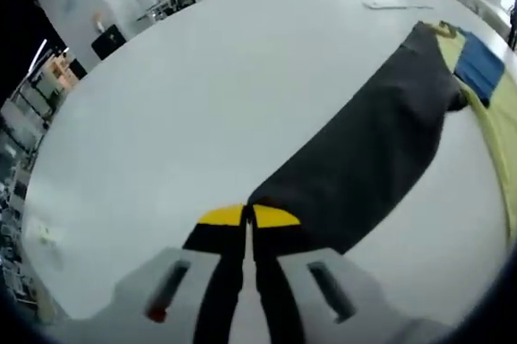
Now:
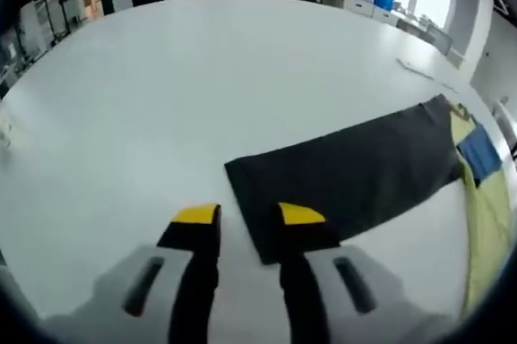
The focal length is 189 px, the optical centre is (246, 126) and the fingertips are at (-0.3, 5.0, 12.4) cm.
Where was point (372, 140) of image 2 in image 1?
[369, 110]
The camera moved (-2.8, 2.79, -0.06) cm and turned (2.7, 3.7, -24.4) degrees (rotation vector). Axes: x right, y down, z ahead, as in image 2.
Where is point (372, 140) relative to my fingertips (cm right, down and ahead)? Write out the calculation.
Same point in image 1: (369, 110)
Lens distortion: too large to triangulate
Estimated depth ≈ 17.5 cm
Right of the camera ≈ 13.9 cm
Down from the camera ≈ 1.5 cm
From the fingertips = (right, down, depth) - fingertips = (13.9, 1.5, 17.5) - (-0.3, 5.0, 12.4) = (14.2, -3.5, 5.1) cm
Between the fingers? no
